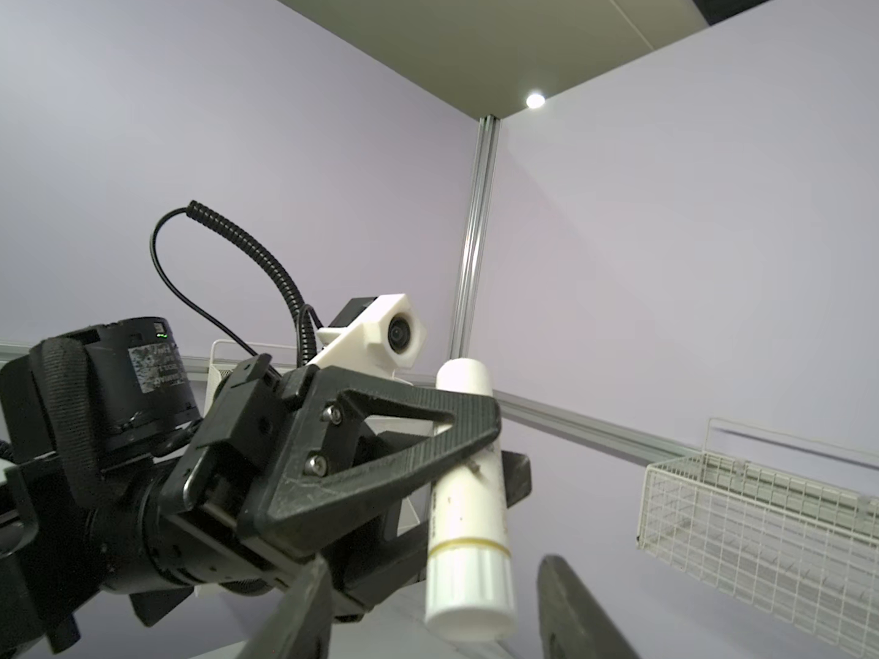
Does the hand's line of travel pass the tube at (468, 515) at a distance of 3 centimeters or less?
Yes
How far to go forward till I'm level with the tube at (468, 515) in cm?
2.5
